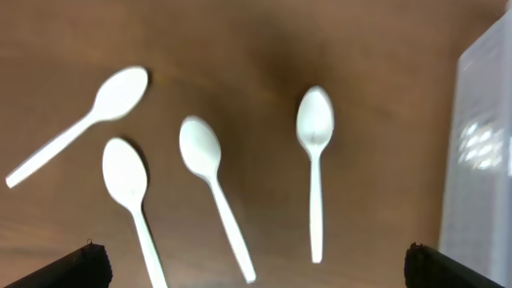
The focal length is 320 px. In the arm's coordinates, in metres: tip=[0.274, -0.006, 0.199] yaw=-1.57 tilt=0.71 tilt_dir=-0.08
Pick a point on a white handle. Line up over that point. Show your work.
White handle: pixel (233, 230)
Going straight down, the gripper lands at: (237, 241)
Gap right in the picture: about -0.005 m
Gap up in the picture: about 0.009 m
Picture right, in the arm's axes = (cos(yaw), sin(yaw)) = (cos(-1.57), sin(-1.57)) = (0.001, -1.000)
Picture up, in the arm's axes = (-sin(yaw), cos(yaw)) = (1.000, 0.001)
Move = gap right * picture right + gap up * picture up = -0.005 * (0.001, -1.000) + 0.009 * (1.000, 0.001) = (0.009, 0.005) m
New position = tip + move = (0.274, -0.006) + (0.009, 0.005) = (0.283, -0.001) m
Distance to move = sqrt(0.009^2 + 0.005^2) = 0.010 m
Lined up already (within 0.02 m)? 0.010 < 0.02, so yes
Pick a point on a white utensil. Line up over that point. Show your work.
White utensil: pixel (121, 90)
Going straight down, the gripper lands at: (237, 241)
Gap right in the picture: about -0.119 m
Gap up in the picture: about 0.145 m
Picture right, in the arm's axes = (cos(yaw), sin(yaw)) = (cos(-1.57), sin(-1.57)) = (0.001, -1.000)
Picture up, in the arm's axes = (-sin(yaw), cos(yaw)) = (1.000, 0.001)
Move = gap right * picture right + gap up * picture up = -0.119 * (0.001, -1.000) + 0.145 * (1.000, 0.001) = (0.145, 0.119) m
New position = tip + move = (0.274, -0.006) + (0.145, 0.119) = (0.419, 0.113) m
Distance to move = sqrt(0.145^2 + 0.119^2) = 0.188 m
Lined up already (within 0.02 m)? 0.188 >= 0.02, so no
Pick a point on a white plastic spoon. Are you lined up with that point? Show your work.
White plastic spoon: pixel (315, 116)
Going straight down, the gripper lands at: (237, 241)
Gap right in the picture: about 0.076 m
Gap up in the picture: about 0.122 m
Picture right, in the arm's axes = (cos(yaw), sin(yaw)) = (cos(-1.57), sin(-1.57)) = (0.001, -1.000)
Picture up, in the arm's axes = (-sin(yaw), cos(yaw)) = (1.000, 0.001)
Move = gap right * picture right + gap up * picture up = 0.076 * (0.001, -1.000) + 0.122 * (1.000, 0.001) = (0.122, -0.076) m
New position = tip + move = (0.274, -0.006) + (0.122, -0.076) = (0.396, -0.082) m
Distance to move = sqrt(0.122^2 + (-0.076)^2) = 0.144 m
Lined up (within 0.02 m)? 0.144 >= 0.02, so no
